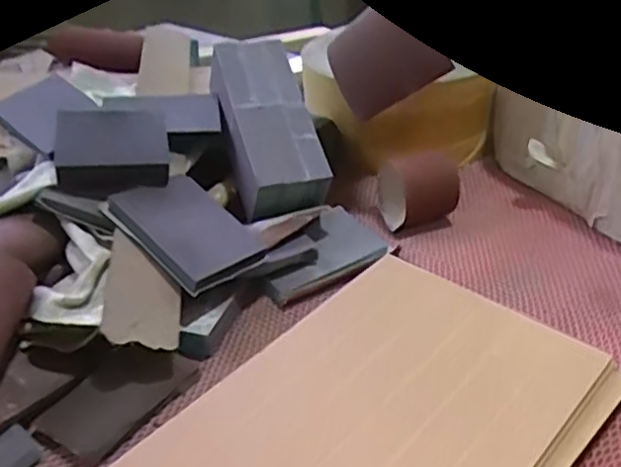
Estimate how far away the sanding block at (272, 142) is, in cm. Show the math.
Endpoints: (246, 42), (292, 212)
Actual span ≈ 18.0 cm
Span in pixels = √((292 − 246)² + (212 − 42)²) = 176 px
Focal length ≈ 650 px
Depth = focal length × actual span / span in pixels = 650 × 18.0 / 176 = 66.5 cm
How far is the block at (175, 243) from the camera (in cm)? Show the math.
Endpoints: (135, 187), (231, 278)
Actual span ≈ 11.7 cm
Span in pixels = √((231 − 135)² + (278 − 187)²) = 132 px
Depth = focal length × actual span / span in pixels = 650 × 11.7 / 132 = 57.6 cm
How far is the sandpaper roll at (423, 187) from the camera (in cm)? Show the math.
Endpoints: (377, 192), (459, 192)
Actual span ≈ 8.4 cm
Span in pixels = 459 − 377 = 82 px
Depth = focal length × actual span / span in pixels = 650 × 8.4 / 82 = 66.6 cm
